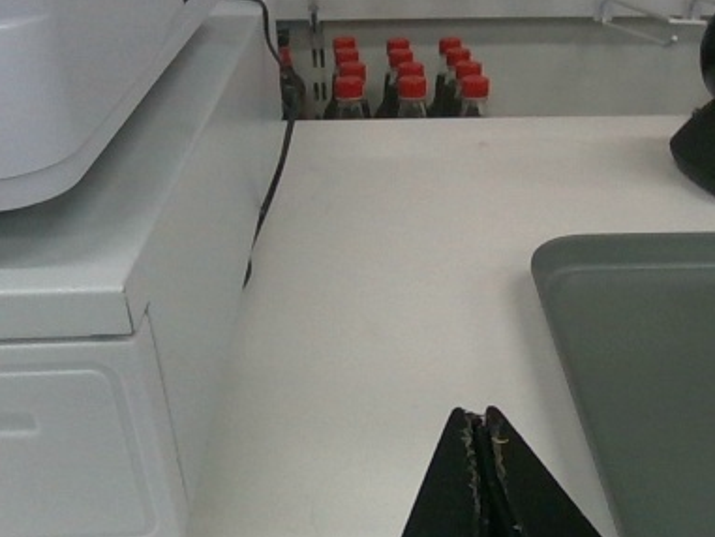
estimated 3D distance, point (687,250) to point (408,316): 16.0cm
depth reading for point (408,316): 38.1cm
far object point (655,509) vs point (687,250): point (687,250)
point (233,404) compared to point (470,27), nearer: point (233,404)
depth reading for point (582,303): 37.7cm
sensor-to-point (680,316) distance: 36.4cm
